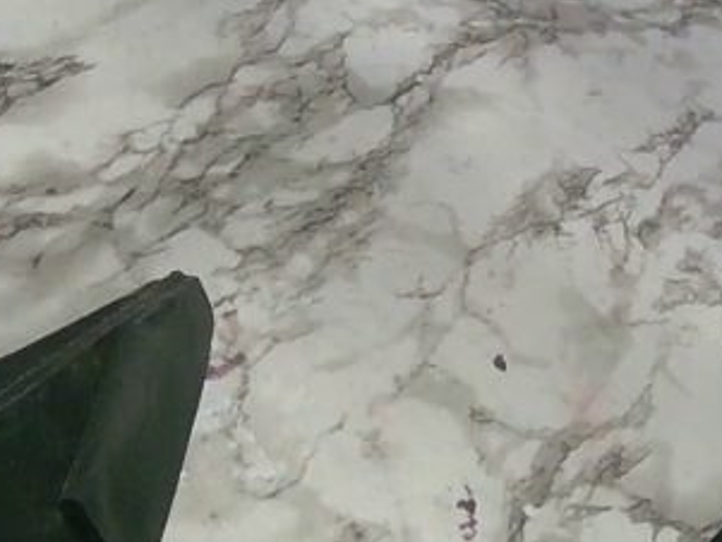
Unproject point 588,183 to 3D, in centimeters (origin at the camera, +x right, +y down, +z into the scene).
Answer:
(14.5, -5.6, 58.4)

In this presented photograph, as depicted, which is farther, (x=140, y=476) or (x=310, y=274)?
(x=310, y=274)

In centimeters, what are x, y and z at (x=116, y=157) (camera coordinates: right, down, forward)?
(-11.5, -5.6, 47.1)

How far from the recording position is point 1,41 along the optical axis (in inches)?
18.83

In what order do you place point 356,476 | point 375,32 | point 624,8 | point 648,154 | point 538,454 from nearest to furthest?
point 356,476 < point 538,454 < point 375,32 < point 648,154 < point 624,8

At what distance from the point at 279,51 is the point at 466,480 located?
0.26m

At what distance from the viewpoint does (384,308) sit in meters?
0.48

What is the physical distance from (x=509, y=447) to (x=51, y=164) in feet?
0.84

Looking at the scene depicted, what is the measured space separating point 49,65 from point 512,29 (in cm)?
30.1

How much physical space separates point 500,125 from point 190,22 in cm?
19.2

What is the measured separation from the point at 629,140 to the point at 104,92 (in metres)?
0.34

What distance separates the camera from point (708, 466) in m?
0.51

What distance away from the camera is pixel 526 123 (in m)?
0.59

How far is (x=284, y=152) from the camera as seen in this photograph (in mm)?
508

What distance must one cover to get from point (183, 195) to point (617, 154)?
11.42 inches

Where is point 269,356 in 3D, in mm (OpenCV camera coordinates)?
(-40, 38, 450)

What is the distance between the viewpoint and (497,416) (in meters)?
0.48

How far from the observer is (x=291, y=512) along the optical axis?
1.379ft

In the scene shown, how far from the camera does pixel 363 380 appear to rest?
1.516 feet

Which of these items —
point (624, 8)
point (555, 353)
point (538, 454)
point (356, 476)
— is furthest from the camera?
point (624, 8)

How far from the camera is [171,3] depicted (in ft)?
1.73

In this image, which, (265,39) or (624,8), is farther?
(624,8)

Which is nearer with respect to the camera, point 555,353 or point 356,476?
point 356,476
